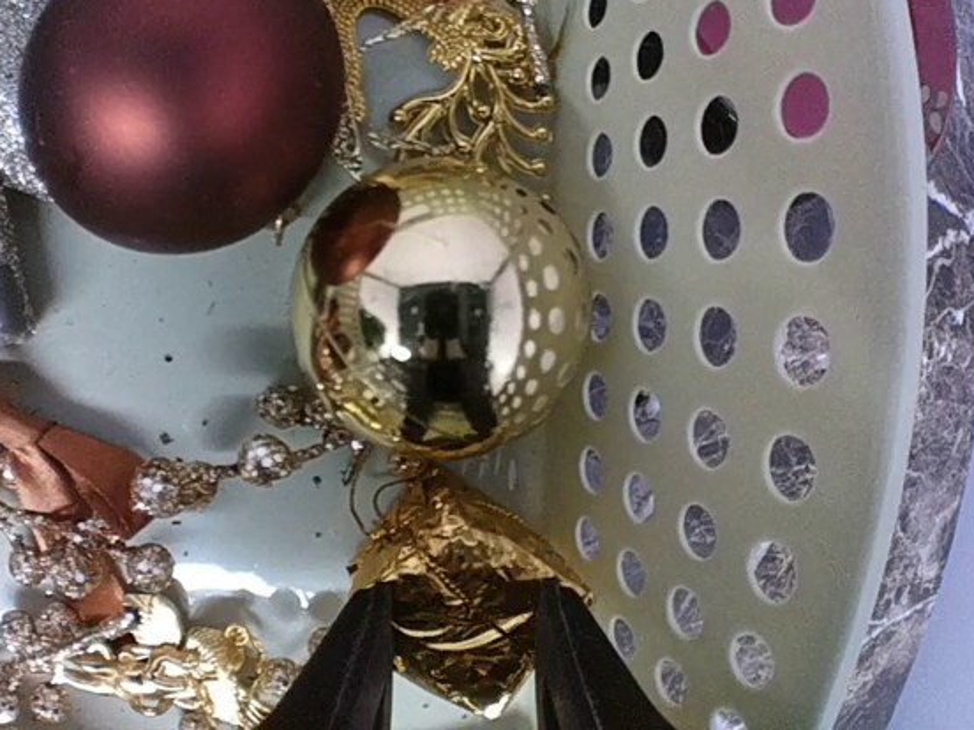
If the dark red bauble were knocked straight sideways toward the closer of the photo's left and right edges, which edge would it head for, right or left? left
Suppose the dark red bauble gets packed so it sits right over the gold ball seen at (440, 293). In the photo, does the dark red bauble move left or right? right
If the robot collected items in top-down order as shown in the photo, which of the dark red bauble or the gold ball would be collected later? the gold ball
